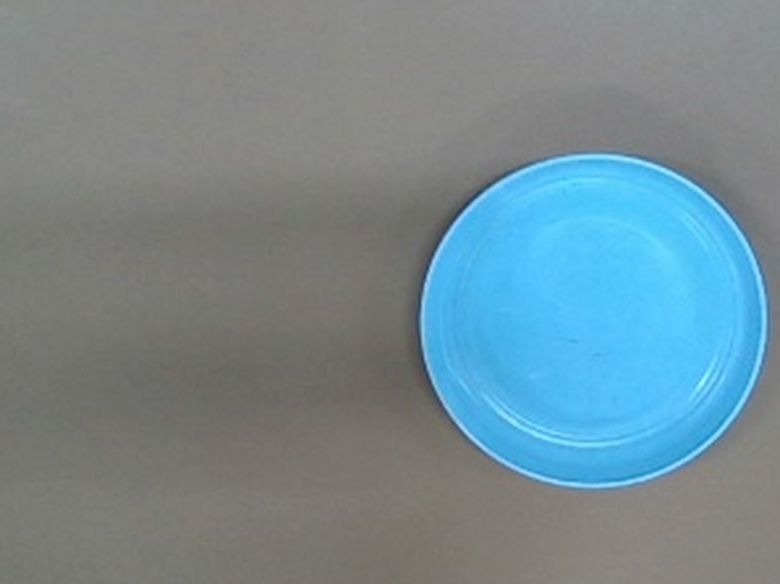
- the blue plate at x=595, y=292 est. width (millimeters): 195
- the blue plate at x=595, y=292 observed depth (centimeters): 59
